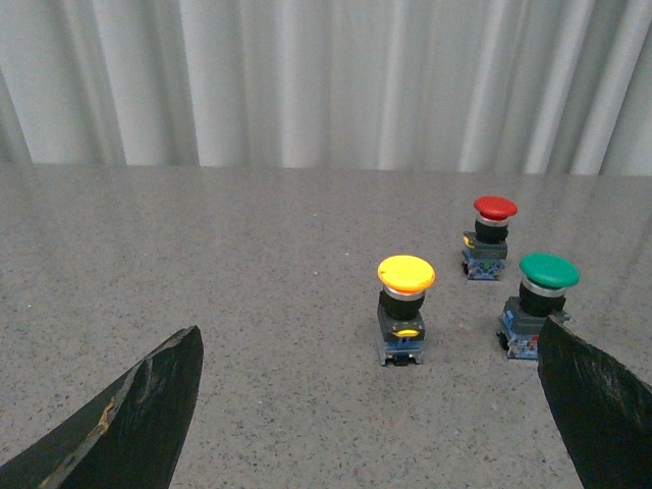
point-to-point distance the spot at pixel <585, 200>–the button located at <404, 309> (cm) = 46.9
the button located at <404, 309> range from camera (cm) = 27.2
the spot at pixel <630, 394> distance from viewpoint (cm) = 7.3
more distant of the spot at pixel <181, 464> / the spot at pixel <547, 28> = spot at pixel <547, 28>
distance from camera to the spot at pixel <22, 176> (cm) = 63.6
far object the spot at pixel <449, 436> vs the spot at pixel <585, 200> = spot at pixel <585, 200>
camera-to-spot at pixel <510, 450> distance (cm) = 24.0
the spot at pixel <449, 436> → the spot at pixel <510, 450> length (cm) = 3.5
